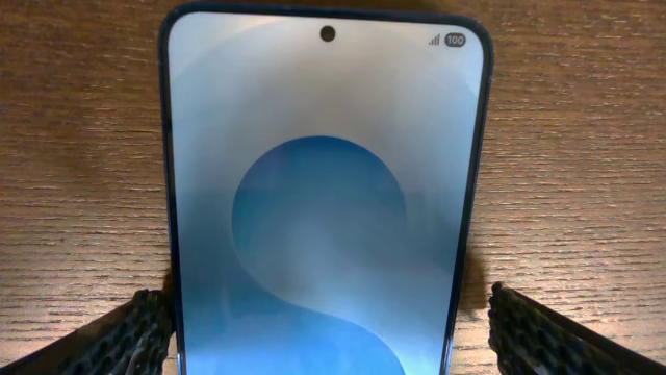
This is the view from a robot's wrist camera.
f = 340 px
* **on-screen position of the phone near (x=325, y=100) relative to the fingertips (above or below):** Above.
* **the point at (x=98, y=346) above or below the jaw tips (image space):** Below.
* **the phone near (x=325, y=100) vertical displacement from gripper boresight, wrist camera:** Up: 5.7 cm.
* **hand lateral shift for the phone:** Left: 0.1 cm.
